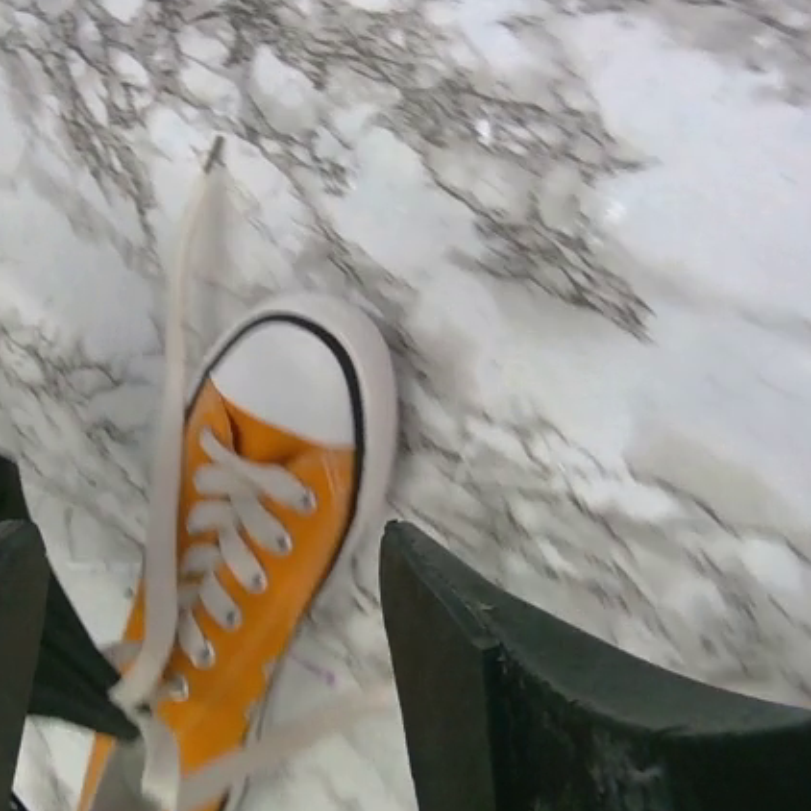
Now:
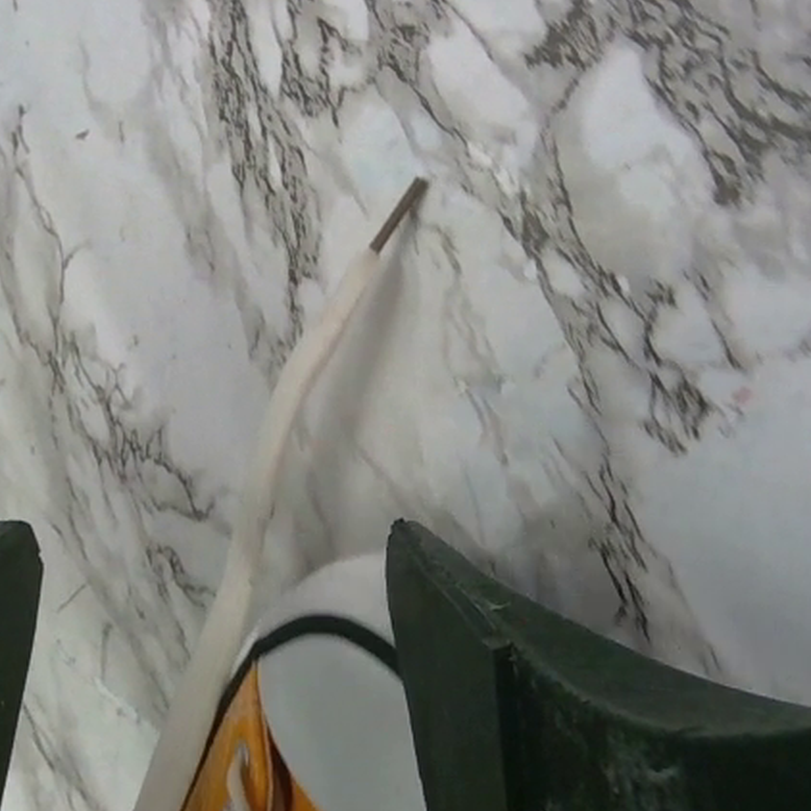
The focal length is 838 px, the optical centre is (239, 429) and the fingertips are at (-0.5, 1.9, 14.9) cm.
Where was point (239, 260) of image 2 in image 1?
[106, 218]
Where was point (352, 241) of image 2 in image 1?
[169, 177]
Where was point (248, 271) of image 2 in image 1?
[114, 221]
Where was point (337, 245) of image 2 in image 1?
[161, 183]
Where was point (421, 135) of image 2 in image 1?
[188, 114]
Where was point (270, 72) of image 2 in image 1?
[100, 116]
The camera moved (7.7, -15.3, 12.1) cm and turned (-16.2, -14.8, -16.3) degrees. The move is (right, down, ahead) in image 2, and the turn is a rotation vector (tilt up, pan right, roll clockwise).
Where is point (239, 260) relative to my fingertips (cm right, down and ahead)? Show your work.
Match in image 1: (106, 218)
Lens distortion: small
Without the rotation = (106, 218) rotated by (16.2, 14.8, 16.3) degrees = (429, -61)
Parallax in y = -61 - 260 = -321 px
Pixels from centre = -61 - 429 = -490 px
Depth = (focal length * move down - pixels from centre * move ahead) / parallax = (838 * (-15.3) - (-490) * 12.1) / (-321) = (-12821.4 - (-5929)) / (-321) = -6892.4 / (-321) = 21.5 cm
Right of the camera = (x - centre x) * depth / focal length = (239 - 239) * 21.5 / 838 = 0.0 cm
Down from the camera = (y - centre y) * depth / focal length = (260 - 429) * 21.5 / 838 = -4.3 cm
From the fingertips = (right, down, depth) - fingertips = (0.0, -4.3, 21.5) - (-0.5, 1.9, 14.9) = (0.5, -6.2, 6.6) cm
Would the fingertips close on that exact spot? no
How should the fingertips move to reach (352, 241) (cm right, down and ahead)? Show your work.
Match in image 1: (169, 177)
Lens distortion: small
Without the rotation = (169, 177) rotated by (16.2, 14.8, 16.3) degrees = (516, -101)
Parallax in y = -101 - 241 = -342 px
Pixels from centre = -101 - 429 = -530 px
Depth = (focal length * move down - pixels from centre * move ahead) / parallax = (838 * (-15.3) - (-530) * 12.1) / (-342) = (-12821.4 - (-6413)) / (-342) = -6408.4 / (-342) = 18.7 cm
Right of the camera = (x - centre x) * depth / focal length = (352 - 239) * 18.7 / 838 = 2.5 cm
Down from the camera = (y - centre y) * depth / focal length = (241 - 429) * 18.7 / 838 = -4.2 cm
From the fingertips = (right, down, depth) - fingertips = (2.5, -4.2, 18.7) - (-0.5, 1.9, 14.9) = (3.0, -6.1, 3.8) cm
Would the fingertips close on that exact spot? no
